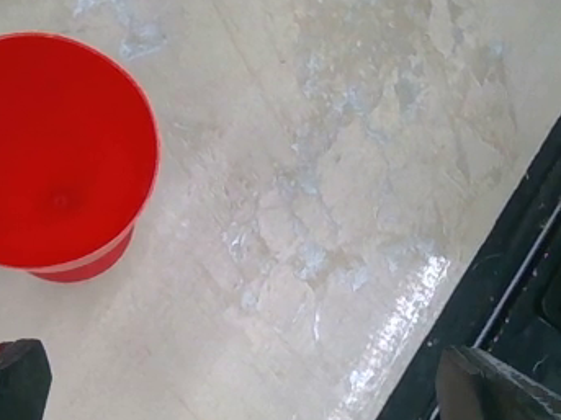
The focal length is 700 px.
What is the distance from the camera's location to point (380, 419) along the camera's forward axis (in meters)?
0.42

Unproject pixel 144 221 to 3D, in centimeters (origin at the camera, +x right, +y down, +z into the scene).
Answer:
(-7.9, 0.7, 40.8)

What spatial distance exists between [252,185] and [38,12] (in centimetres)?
16.1

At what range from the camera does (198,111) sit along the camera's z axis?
0.43 meters

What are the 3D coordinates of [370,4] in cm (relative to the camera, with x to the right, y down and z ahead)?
(5.8, -13.3, 46.4)

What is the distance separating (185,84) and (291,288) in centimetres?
13.9

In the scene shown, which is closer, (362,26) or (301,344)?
(301,344)

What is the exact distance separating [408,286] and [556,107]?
0.17 metres

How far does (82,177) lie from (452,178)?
237 mm

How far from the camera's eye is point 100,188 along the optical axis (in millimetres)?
333

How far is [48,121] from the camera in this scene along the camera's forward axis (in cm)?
29.6

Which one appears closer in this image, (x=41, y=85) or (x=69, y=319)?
(x=41, y=85)

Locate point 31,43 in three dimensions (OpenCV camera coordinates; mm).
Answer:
(-86, -58, 246)

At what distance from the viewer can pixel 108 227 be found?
281mm

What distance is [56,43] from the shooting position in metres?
0.25

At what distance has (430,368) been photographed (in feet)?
1.42

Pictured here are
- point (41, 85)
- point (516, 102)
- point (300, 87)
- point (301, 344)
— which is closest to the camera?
point (41, 85)

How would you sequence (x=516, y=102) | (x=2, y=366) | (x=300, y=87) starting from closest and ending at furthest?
(x=2, y=366) → (x=300, y=87) → (x=516, y=102)

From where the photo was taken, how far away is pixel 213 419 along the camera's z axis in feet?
1.31

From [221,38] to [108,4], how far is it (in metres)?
0.07

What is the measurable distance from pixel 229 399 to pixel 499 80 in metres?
0.27

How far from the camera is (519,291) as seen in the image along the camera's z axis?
0.45 metres

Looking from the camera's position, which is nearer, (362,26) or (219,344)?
(219,344)
